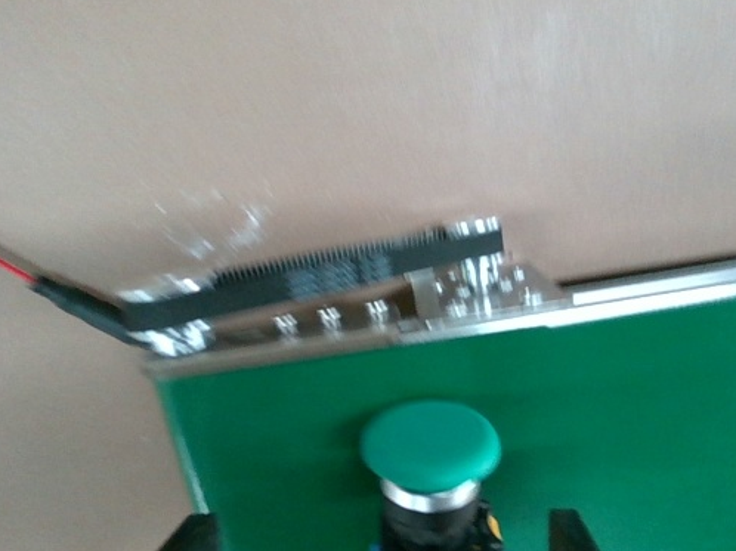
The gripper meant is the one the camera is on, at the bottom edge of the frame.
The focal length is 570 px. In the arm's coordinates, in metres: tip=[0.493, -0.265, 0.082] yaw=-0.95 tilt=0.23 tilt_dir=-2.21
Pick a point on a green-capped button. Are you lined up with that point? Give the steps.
Green-capped button: at (430, 446)
Going straight down, the gripper lands at: (386, 497)
Error right in the picture ≈ 0.015 m
Error up in the picture ≈ 0.015 m
Picture right, in the arm's axes = (cos(yaw), sin(yaw)) = (cos(-0.95), sin(-0.95)) = (0.582, -0.813)
Picture up, in the arm's axes = (-sin(yaw), cos(yaw)) = (0.813, 0.582)
Move = error right × picture right + error up × picture up = 0.015 × (0.582, -0.813) + 0.015 × (0.813, 0.582) = (0.021, -0.003) m
Target = tip + move = (0.493, -0.265) + (0.021, -0.003) = (0.514, -0.268) m
Distance to move = √(0.021² + (-0.003)²) = 0.021 m
Lined up (within 0.02 m)? 0.021 ≥ 0.02, so no
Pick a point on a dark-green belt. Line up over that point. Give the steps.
Dark-green belt: at (714, 436)
Going straight down, the gripper lands at: (386, 497)
Error right in the picture ≈ 0.112 m
Error up in the picture ≈ 0.007 m
Picture right, in the arm's axes = (cos(yaw), sin(yaw)) = (cos(-0.95), sin(-0.95)) = (0.582, -0.813)
Picture up, in the arm's axes = (-sin(yaw), cos(yaw)) = (0.813, 0.582)
Move = error right × picture right + error up × picture up = 0.112 × (0.582, -0.813) + 0.007 × (0.813, 0.582) = (0.071, -0.087) m
Target = tip + move = (0.493, -0.265) + (0.071, -0.087) = (0.564, -0.352) m
Distance to move = √(0.071² + (-0.087)²) = 0.112 m
Lined up before moving (within 0.02 m)? 0.112 ≥ 0.02, so no
